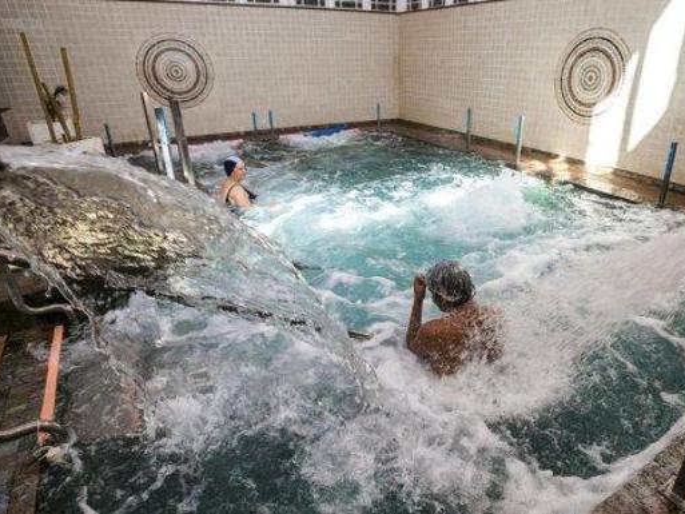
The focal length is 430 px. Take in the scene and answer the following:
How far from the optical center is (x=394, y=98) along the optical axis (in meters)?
14.5

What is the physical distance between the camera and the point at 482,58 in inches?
422

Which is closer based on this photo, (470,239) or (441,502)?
(441,502)

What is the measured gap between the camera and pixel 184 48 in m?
11.1

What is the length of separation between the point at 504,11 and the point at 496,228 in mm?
6342

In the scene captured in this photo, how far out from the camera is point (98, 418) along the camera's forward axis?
9.32ft

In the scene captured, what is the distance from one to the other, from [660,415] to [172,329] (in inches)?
159

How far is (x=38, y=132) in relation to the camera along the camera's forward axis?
7.47 m

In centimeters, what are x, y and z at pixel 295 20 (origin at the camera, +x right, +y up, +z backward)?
(-131, 666, -1204)

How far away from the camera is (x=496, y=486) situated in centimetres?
256

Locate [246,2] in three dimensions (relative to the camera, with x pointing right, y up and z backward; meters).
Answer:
(-2.55, 6.77, -11.36)

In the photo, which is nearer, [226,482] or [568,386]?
[226,482]

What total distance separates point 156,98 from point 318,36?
16.2ft

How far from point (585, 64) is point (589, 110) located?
873 mm

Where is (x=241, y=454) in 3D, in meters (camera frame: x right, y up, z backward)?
(-0.66, -1.29, -2.78)

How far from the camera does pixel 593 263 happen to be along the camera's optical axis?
5.09 meters

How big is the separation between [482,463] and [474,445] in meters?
0.14

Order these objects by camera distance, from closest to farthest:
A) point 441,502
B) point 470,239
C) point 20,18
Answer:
point 441,502
point 470,239
point 20,18

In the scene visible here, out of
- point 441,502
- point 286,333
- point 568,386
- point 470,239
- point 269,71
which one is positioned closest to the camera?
point 441,502

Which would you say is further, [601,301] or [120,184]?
[601,301]

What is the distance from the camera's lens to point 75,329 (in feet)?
12.0

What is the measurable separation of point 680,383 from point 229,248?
375 cm

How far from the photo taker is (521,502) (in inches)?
96.2
